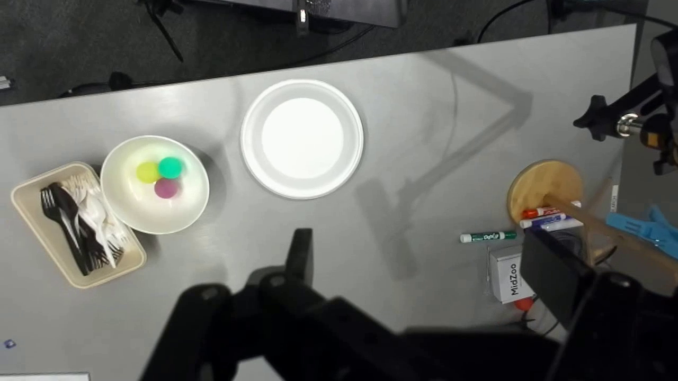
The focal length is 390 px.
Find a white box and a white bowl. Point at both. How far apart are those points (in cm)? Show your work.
White box: at (511, 274), depth ≈ 81.5 cm
White bowl: at (151, 214), depth ≈ 70.6 cm
Offset in the image plane ≈ 71.4 cm
Depth offset = 81.5 - 70.6 = 10.9 cm
Distance = sqrt(offset in the image plane^2 + depth offset^2) = sqrt(71.4^2 + 10.9^2) = 72.2 cm
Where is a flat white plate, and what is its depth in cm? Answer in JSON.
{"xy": [302, 139], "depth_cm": 72.9}
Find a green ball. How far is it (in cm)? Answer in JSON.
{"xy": [170, 168], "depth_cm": 67.5}
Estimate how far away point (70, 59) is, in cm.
136.9
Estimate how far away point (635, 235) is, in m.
0.630
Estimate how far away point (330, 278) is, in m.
0.819
